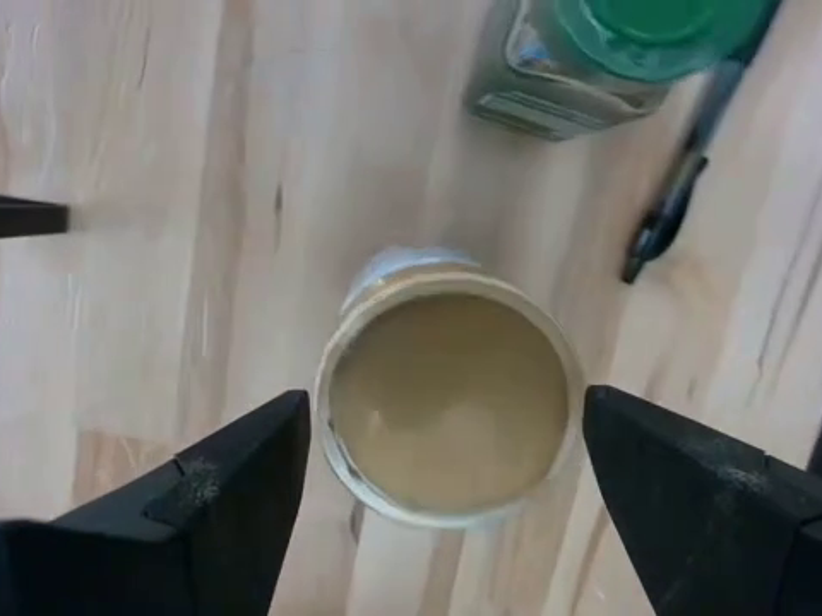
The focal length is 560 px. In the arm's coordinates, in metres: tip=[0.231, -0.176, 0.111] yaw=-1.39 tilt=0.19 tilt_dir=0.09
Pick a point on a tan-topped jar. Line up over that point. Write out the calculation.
Tan-topped jar: at (447, 404)
Going straight down, the gripper lands at: (433, 386)
Gap right in the picture ≈ 0.004 m
Gap up in the picture ≈ -0.005 m
Picture right, in the arm's axes = (cos(yaw), sin(yaw)) = (cos(-1.39), sin(-1.39)) = (0.180, -0.984)
Picture up, in the arm's axes = (-sin(yaw), cos(yaw)) = (0.984, 0.180)
Move = gap right × picture right + gap up × picture up = 0.004 × (0.180, -0.984) + (-0.005) × (0.984, 0.180) = (-0.004, -0.005) m
New position = tip + move = (0.231, -0.176) + (-0.004, -0.005) = (0.227, -0.181) m
Distance to move = √((-0.004)² + (-0.005)²) = 0.006 m
Lined up to begin with (within 0.02 m)? 0.006 < 0.02, so yes
